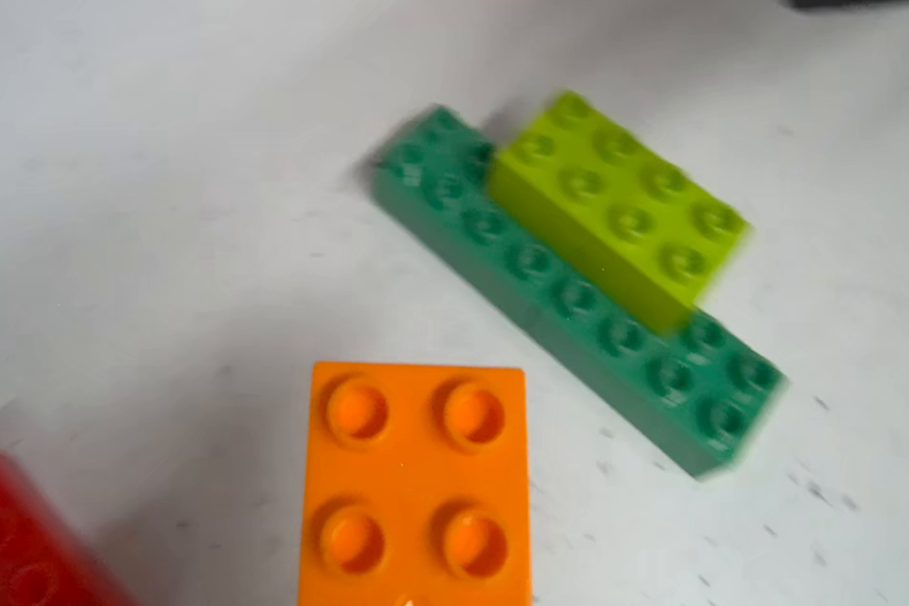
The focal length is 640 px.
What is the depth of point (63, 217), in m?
0.205
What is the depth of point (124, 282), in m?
0.198
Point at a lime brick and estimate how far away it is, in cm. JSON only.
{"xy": [581, 181], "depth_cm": 17.4}
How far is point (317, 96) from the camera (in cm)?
22.7
